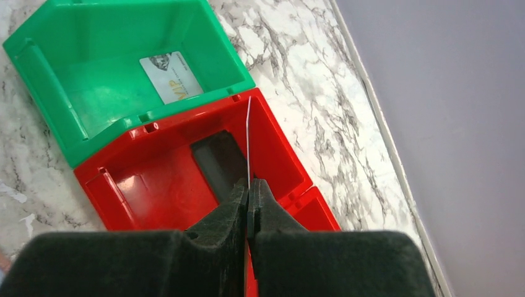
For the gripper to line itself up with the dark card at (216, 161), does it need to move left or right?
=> left
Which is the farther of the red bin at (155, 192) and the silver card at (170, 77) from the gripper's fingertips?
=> the silver card
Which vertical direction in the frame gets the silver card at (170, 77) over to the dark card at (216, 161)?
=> down
